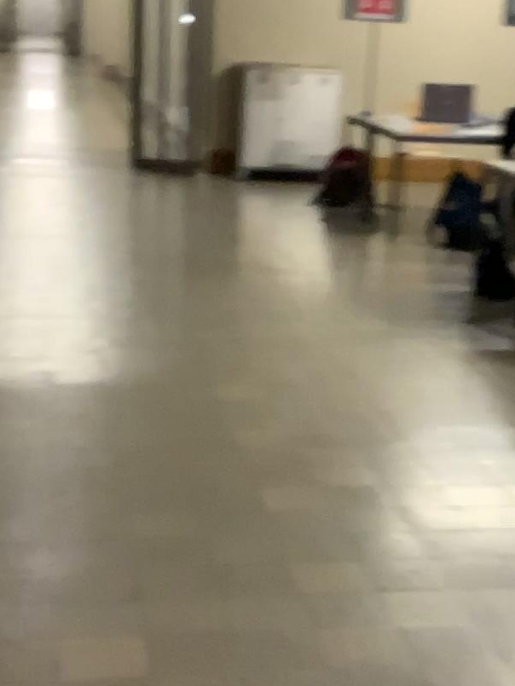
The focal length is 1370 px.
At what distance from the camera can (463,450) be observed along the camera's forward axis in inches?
179

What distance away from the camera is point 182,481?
410 cm

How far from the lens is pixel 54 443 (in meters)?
4.38

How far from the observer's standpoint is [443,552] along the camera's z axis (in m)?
3.69

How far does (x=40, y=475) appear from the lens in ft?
13.4
